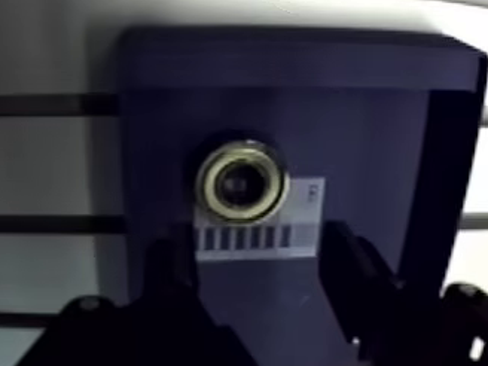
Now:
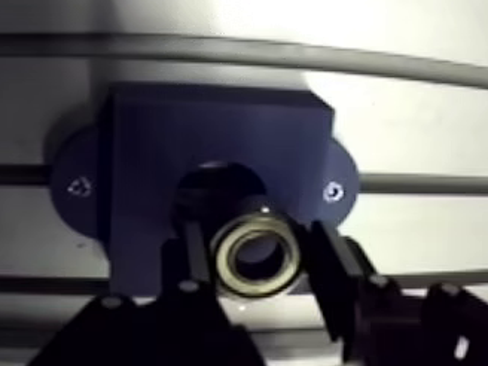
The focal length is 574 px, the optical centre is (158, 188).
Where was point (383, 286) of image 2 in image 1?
on the gripper
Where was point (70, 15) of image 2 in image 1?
out of view
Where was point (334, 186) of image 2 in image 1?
out of view
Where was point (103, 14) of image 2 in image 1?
out of view
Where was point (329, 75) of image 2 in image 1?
out of view
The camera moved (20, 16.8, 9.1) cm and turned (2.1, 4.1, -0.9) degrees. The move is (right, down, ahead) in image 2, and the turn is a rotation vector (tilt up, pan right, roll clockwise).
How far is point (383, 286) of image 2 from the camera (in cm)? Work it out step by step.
Same point in image 1: it moves with the camera, so can't triangulate
Estimated depth: about 13.3 cm
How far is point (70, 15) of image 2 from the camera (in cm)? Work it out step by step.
Same point in image 1: out of view, so can't triangulate
Estimated depth: about 19.0 cm
